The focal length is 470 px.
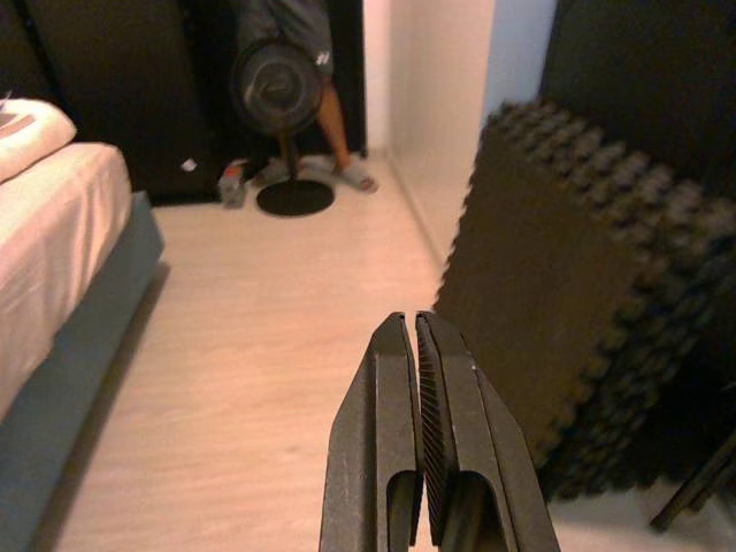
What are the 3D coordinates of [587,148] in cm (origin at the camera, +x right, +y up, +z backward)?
(35.7, 20.1, -75.8)

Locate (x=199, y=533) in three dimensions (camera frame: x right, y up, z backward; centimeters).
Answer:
(-31.2, -48.2, -86.6)

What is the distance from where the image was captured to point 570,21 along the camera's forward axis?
862mm

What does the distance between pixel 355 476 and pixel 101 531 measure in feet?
3.460

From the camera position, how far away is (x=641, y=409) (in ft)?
2.391

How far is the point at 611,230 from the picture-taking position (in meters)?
0.611

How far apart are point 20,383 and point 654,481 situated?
3.816 ft

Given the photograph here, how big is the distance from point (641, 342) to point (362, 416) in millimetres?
661

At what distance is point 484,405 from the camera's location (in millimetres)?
79

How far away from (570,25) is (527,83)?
0.439 feet

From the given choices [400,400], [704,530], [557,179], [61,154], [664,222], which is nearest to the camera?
[400,400]

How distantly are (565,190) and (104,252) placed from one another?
96.3 cm

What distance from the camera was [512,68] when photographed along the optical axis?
0.952 meters

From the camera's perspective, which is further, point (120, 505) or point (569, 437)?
point (120, 505)

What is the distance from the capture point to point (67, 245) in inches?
37.28

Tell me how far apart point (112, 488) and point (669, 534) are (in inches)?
42.04

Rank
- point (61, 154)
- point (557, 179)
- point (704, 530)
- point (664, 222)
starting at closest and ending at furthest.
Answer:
point (664, 222) → point (557, 179) → point (704, 530) → point (61, 154)

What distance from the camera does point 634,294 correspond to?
58.0 cm

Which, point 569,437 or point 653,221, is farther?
point 569,437

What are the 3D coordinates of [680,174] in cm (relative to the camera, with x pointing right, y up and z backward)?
(43.8, 13.8, -65.3)

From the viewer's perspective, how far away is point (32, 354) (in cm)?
81.7

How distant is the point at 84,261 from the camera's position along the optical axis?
98.4 cm

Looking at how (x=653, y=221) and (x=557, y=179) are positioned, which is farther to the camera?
(x=557, y=179)
